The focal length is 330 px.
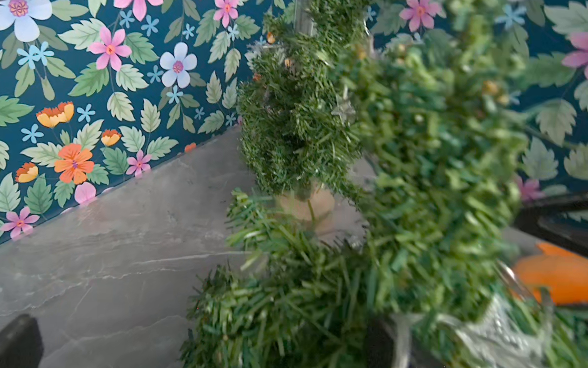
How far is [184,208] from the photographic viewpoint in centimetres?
60.7

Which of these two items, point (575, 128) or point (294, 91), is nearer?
point (294, 91)

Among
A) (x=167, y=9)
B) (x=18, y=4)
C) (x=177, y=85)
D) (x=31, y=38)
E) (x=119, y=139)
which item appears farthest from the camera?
(x=177, y=85)

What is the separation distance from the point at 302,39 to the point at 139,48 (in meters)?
0.336

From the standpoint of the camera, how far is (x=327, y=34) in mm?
382

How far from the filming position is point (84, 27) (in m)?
0.449

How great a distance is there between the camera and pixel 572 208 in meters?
0.231

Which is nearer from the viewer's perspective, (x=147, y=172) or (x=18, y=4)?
(x=18, y=4)

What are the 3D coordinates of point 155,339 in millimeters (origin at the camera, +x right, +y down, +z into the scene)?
(-187, 196, 440)

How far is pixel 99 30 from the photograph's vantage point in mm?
470

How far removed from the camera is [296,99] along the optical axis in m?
0.437

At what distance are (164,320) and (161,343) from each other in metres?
0.030

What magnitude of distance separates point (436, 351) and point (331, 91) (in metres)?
0.285

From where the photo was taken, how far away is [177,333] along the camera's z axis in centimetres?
45.2

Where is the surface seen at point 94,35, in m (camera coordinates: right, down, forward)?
(-0.326, -0.227, 0.466)

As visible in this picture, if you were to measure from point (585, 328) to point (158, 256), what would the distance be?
1.602 ft

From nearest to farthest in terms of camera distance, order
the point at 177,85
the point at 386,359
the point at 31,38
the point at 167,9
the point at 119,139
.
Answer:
the point at 386,359 → the point at 31,38 → the point at 167,9 → the point at 119,139 → the point at 177,85

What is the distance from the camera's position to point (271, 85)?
432mm

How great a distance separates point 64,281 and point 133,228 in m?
0.134

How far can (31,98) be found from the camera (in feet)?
1.434

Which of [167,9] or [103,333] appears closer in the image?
[103,333]

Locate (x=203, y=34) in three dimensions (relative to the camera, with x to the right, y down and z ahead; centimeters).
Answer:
(-18.3, -28.6, 63.1)

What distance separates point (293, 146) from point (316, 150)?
0.042 meters
